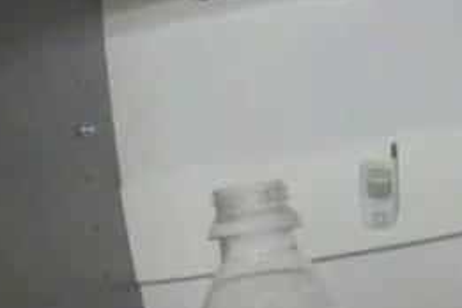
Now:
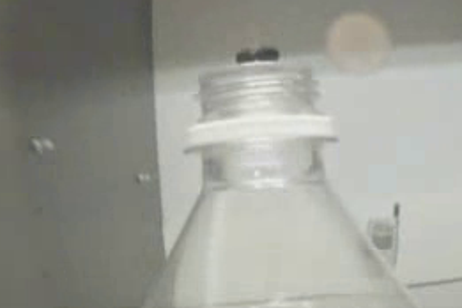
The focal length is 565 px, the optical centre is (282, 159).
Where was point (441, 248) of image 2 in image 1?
[450, 194]
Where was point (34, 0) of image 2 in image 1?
out of view
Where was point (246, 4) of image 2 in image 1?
out of view
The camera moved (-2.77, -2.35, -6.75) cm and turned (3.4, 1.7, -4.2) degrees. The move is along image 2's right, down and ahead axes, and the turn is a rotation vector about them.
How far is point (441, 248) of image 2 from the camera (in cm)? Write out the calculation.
Match in image 1: (450, 194)
Lens distortion: too large to triangulate
Depth by eye ≈ 44.8 cm
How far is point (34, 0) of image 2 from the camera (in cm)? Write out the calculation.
Match in image 1: out of view, so can't triangulate
Depth by eye ≈ 25.5 cm
